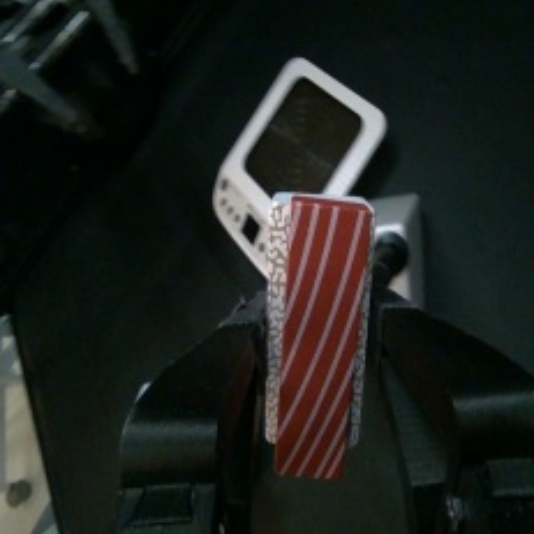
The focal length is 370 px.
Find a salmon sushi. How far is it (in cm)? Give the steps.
Location: (322, 331)
Opposite edges: (270, 334), (367, 337)
Size in the image = √((367 − 270)² + (337 − 334)²) = 97 px
Actual size ≈ 3.1 cm
Depth = focal length × actual size / size in the image = 370 × 3.1 / 97 = 11.8 cm
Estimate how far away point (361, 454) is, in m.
0.341
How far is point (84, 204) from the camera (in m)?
0.622
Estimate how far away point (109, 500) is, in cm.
44.9
